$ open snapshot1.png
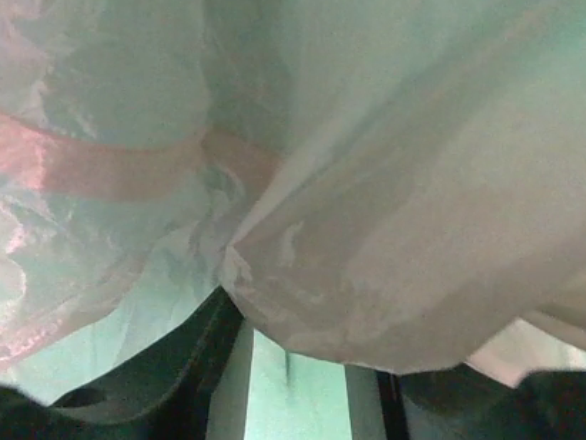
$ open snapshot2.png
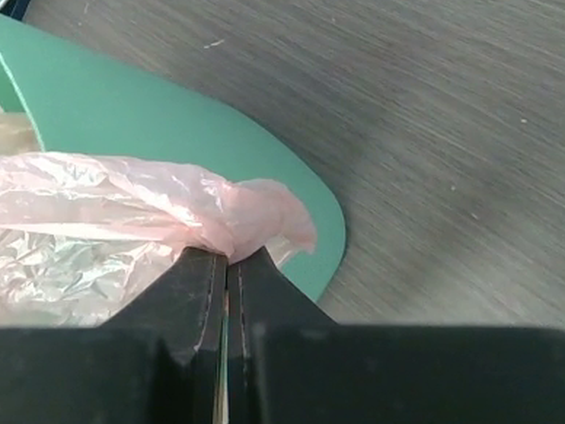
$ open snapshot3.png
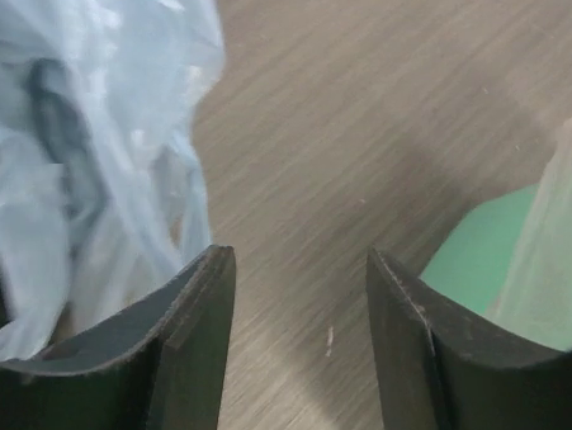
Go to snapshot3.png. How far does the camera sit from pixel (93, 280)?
0.255m
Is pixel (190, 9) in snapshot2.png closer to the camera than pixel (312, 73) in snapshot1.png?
no
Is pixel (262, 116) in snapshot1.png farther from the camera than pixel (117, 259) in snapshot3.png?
no
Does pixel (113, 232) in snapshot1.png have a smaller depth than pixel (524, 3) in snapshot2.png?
yes
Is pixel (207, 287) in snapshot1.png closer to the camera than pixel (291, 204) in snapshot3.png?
yes
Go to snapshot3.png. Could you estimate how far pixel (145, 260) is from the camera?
0.205m
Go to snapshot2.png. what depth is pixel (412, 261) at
0.383m
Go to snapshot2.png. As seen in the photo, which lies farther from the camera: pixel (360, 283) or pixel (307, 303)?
pixel (360, 283)
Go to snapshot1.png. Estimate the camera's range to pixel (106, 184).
0.115m
